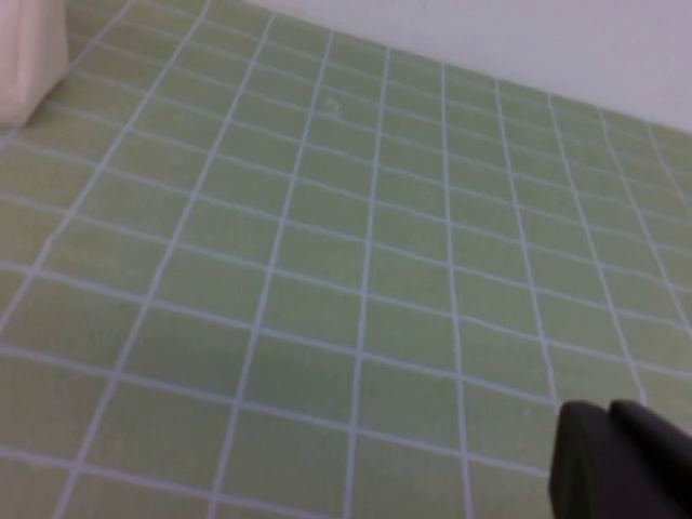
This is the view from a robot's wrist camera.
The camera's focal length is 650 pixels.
viewer distance to the point at x=184, y=274: 27.8 centimeters
estimated depth of the point at x=447, y=347: 29.4 centimeters
the point at x=332, y=234 to the point at x=664, y=443 dist: 23.7 centimeters
the point at x=142, y=83 depth: 36.3 centimeters
